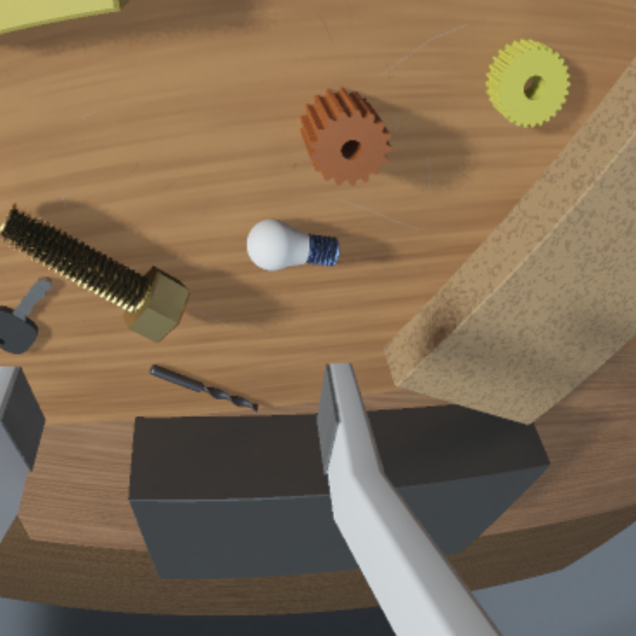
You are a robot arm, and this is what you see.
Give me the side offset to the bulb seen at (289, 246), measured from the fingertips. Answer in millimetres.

36 mm right.

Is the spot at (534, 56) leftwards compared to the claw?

No.

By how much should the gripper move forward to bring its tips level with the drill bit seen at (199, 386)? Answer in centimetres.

8.5 cm.

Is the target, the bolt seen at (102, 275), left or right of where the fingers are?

Left.

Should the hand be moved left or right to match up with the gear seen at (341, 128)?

Right.

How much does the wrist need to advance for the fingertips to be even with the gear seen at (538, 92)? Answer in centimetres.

8.2 cm.

